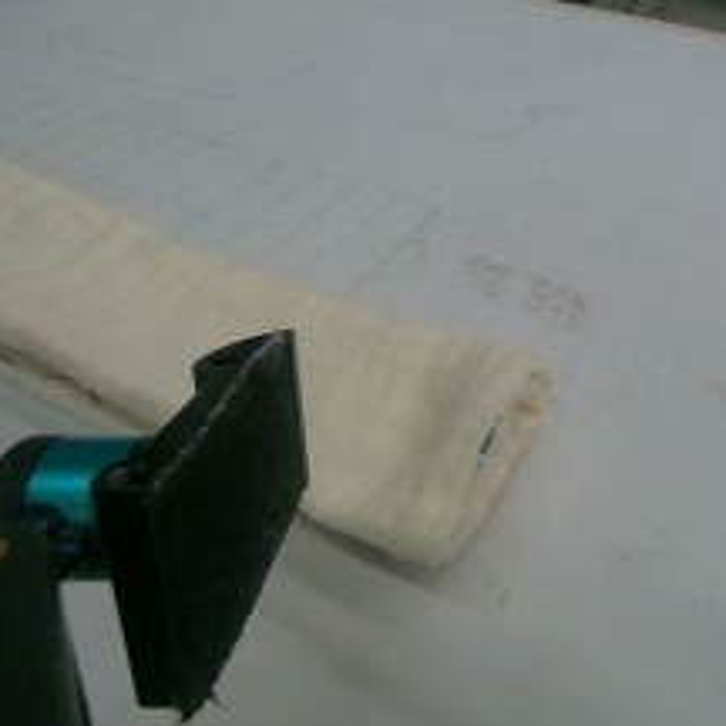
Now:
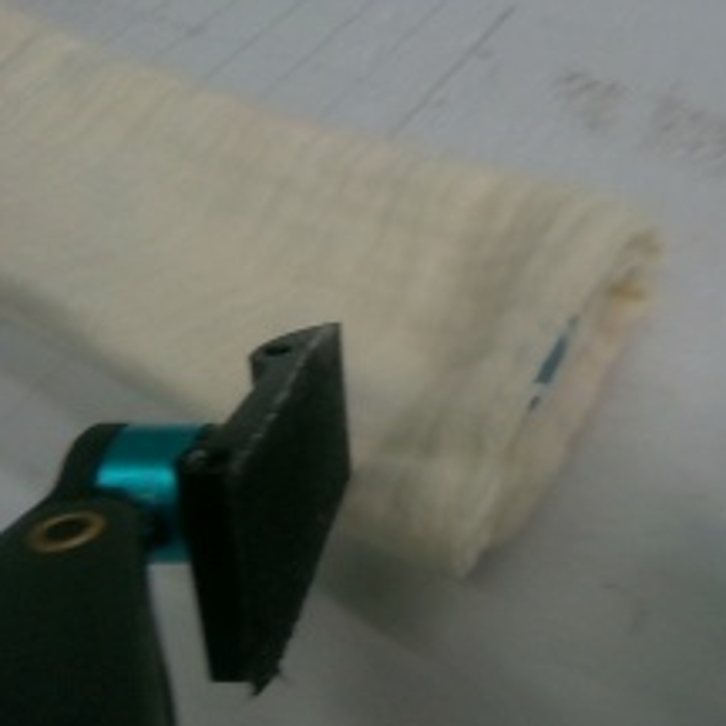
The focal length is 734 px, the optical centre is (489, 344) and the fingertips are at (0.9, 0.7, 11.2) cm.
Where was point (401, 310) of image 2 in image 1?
[385, 417]
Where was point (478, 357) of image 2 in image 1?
[442, 441]
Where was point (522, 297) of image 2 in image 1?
[467, 405]
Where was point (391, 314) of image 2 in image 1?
[378, 419]
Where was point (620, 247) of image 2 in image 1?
[525, 377]
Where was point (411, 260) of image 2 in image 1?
[390, 385]
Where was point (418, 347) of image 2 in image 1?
[397, 441]
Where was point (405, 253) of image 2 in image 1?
[385, 380]
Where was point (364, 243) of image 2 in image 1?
[358, 374]
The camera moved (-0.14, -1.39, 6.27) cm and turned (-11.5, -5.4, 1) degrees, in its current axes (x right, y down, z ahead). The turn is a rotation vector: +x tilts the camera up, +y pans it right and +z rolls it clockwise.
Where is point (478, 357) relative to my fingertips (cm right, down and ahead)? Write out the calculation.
In image 1: (442, 441)
Lens distortion: small
Without the rotation = (442, 441) rotated by (11.5, 5.4, -1) degrees = (512, 293)
Disparity in y = 293 - 357 = -64 px
Pixels from centre = 293 - 344 = -51 px
Depth = (focal length · move down - pixels from centre · move ahead) / disparity = (734 · (-1.39) - (-51) · 6.27) / (-64) = (-1020.26 - (-319.77)) / (-64) = -700.49 / (-64) = 10.9 cm
Right of the camera = (x - centre x) · depth / focal length = (478 - 489) · 10.9 / 734 = -0.2 cm
Down from the camera = (y - centre y) · depth / focal length = (357 - 344) · 10.9 / 734 = 0.2 cm
Offset = (right, down, depth) - fingertips = (-0.2, 0.2, 10.9) - (0.9, 0.7, 11.2) = (-1.1, -0.5, -0.3) cm
Between the fingers? yes
